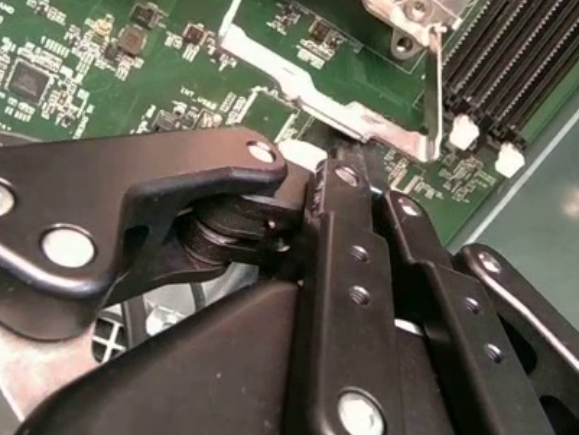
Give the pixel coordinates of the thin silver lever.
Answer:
[436, 91]

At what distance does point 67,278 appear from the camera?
0.218 ft

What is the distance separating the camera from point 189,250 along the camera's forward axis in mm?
110

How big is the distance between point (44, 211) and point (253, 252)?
49 millimetres

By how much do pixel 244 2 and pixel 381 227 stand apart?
94 millimetres

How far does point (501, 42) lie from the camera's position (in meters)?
0.184

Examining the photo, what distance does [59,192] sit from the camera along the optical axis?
7.7cm

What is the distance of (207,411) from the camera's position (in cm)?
6.4

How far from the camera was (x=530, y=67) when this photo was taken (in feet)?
0.619

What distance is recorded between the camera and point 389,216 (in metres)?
0.126

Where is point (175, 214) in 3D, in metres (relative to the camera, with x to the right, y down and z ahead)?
(-0.020, -0.001, 0.100)

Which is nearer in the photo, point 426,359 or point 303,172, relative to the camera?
point 426,359

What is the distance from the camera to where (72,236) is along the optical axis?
0.072m

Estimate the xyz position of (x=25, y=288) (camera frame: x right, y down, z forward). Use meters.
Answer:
(-0.030, 0.008, 0.065)

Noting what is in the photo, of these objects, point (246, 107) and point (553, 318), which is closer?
point (553, 318)

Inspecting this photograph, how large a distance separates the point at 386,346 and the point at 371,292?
0.037 ft

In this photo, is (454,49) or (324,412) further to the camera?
(454,49)
